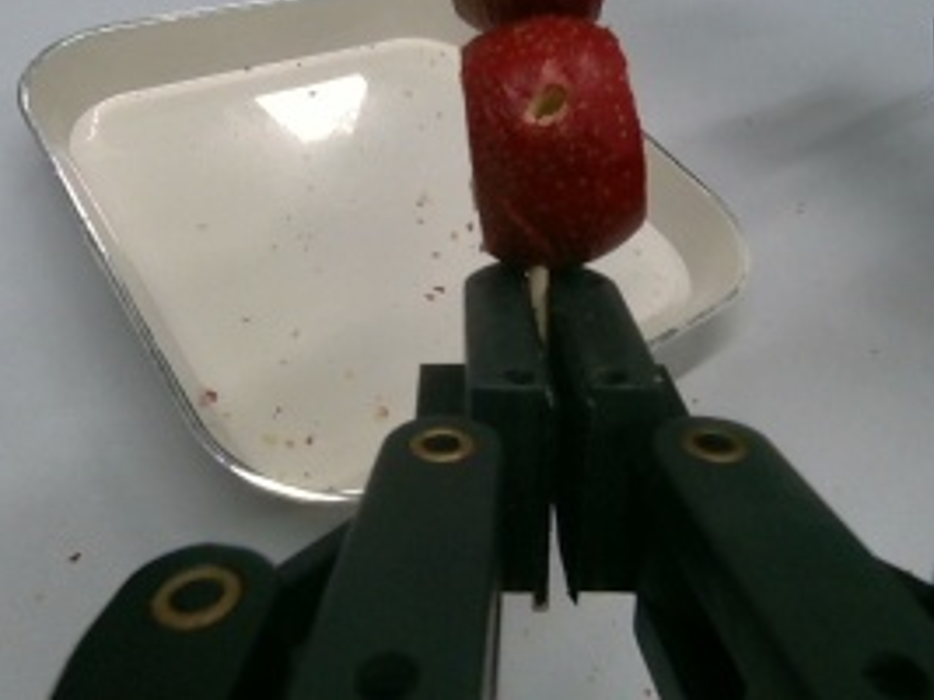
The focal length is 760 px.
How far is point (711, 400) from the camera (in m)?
0.188
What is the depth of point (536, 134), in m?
0.088
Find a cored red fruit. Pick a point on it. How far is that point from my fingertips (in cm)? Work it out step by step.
Where the fingertips would meet: at (520, 330), depth ~ 11.4 cm
Cored red fruit: at (543, 78), depth ~ 8.8 cm
Forward = object depth - fingertip depth = 8.8 - 11.4 = -2.6 cm
Right of the fingertips ~ 0.1 cm
Down from the fingertips ~ -3.1 cm
Straight-line distance = sqrt(forward**2 + right**2 + down**2) = sqrt((-2.6)**2 + 0.1**2 + (-3.1)**2) = 4.0 cm
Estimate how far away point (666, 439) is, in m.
0.070
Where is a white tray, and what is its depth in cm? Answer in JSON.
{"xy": [250, 127], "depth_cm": 21.1}
